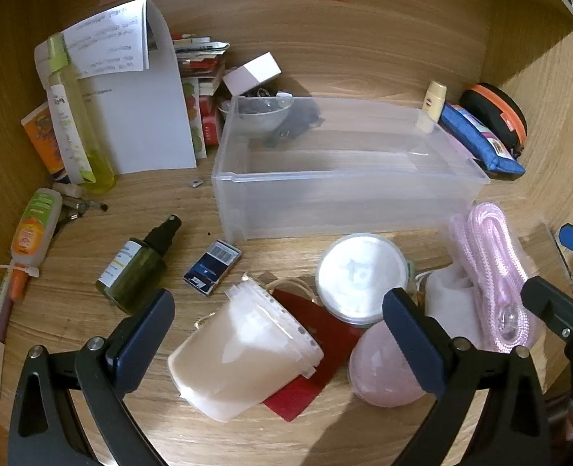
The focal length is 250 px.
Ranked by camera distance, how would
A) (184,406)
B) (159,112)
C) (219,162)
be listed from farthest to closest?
1. (159,112)
2. (219,162)
3. (184,406)

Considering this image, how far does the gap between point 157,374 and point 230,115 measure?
23.9 cm

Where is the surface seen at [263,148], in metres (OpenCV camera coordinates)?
(-0.030, -0.111, 0.320)

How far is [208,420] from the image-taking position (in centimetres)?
12.5

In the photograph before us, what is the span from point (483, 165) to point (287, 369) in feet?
1.28

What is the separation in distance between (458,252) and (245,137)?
27.0 centimetres

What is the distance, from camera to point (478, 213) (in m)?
0.12

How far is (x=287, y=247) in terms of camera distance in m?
0.22

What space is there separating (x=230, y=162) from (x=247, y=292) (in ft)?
0.39

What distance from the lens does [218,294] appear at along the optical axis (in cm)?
19.0

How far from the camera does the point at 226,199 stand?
0.18 metres

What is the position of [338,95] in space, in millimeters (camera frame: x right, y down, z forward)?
(91, -233, 376)

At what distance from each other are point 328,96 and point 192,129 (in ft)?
0.77

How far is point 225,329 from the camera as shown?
0.401ft

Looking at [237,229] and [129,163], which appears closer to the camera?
[237,229]

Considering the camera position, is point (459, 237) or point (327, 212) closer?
point (459, 237)

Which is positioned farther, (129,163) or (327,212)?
(129,163)

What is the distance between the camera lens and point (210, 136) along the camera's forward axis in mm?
299

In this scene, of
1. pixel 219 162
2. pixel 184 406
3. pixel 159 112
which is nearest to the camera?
pixel 184 406

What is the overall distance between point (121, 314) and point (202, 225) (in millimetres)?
116

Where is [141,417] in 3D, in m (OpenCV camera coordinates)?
(-0.099, 0.130, 0.118)

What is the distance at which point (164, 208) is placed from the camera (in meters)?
0.25

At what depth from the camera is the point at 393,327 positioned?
98mm
